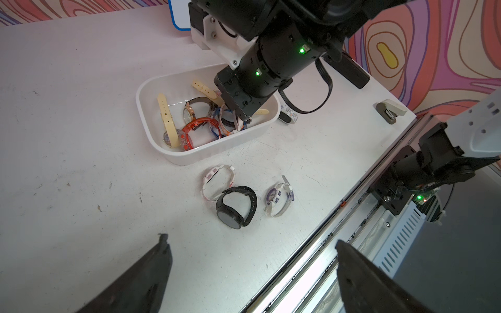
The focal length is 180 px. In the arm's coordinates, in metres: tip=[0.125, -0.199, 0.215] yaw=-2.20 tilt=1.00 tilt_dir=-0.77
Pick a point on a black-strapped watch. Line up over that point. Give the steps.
Black-strapped watch: at (228, 215)
Going straight down, the gripper lands at: (223, 258)
Gap right in the picture ~ 0.002 m
Gap up in the picture ~ 0.051 m
Picture right, in the arm's axes = (cos(yaw), sin(yaw)) = (cos(-2.20), sin(-2.20)) = (-0.589, -0.808)
Picture up, in the arm's axes = (-sin(yaw), cos(yaw)) = (0.808, -0.589)
Move = gap right * picture right + gap up * picture up = 0.002 * (-0.589, -0.808) + 0.051 * (0.808, -0.589) = (0.040, -0.032) m
Goal = tip + move = (0.125, -0.199) + (0.040, -0.032) = (0.165, -0.231) m
Distance to move = sqrt(0.040**2 + (-0.032)**2) = 0.051 m
Lined up to begin with (within 0.02 m)? 0.051 >= 0.02, so no
